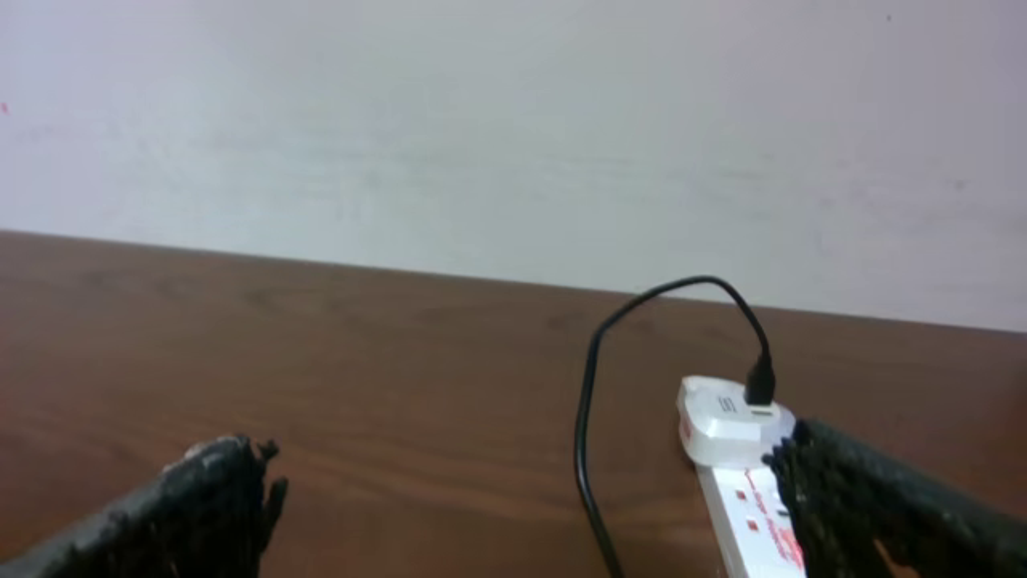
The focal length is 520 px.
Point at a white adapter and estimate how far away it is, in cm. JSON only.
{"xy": [732, 432], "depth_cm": 33.1}
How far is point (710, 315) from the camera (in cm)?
59.4
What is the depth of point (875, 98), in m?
0.52
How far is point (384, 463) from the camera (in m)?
0.36
